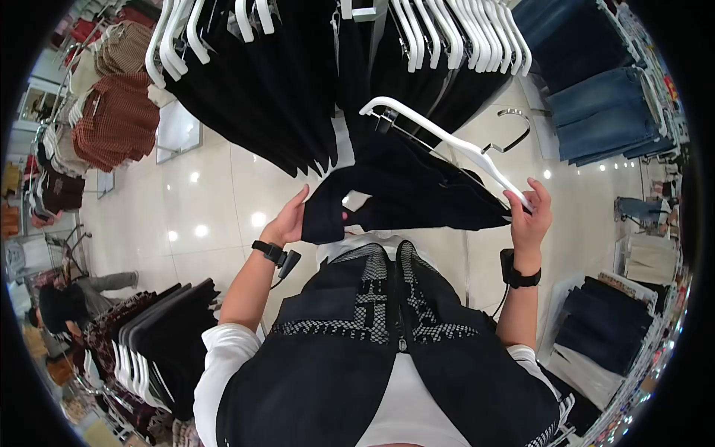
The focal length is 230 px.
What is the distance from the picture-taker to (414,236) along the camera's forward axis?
1.543 m

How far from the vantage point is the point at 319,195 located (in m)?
0.529

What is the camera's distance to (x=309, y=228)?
521 millimetres

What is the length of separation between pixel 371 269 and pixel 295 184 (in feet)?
3.912

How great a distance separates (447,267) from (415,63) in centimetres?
152.9

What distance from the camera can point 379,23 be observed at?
384mm

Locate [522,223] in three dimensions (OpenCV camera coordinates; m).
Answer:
(0.275, 0.011, 0.288)

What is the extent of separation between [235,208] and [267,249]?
1.229 metres

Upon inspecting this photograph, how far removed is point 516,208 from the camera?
0.956 feet

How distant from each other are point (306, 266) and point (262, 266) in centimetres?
34.5

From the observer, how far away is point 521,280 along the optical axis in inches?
12.30

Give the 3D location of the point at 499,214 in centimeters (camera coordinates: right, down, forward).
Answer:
(29.2, -0.3, 37.9)

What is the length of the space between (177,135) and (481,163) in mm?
2089

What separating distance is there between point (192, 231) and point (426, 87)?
1.937 metres

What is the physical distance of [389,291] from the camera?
13.49 inches

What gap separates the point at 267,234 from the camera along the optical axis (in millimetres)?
471

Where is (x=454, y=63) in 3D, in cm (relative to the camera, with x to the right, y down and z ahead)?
(19.1, -27.9, 31.9)

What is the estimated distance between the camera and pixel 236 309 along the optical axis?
0.362 metres
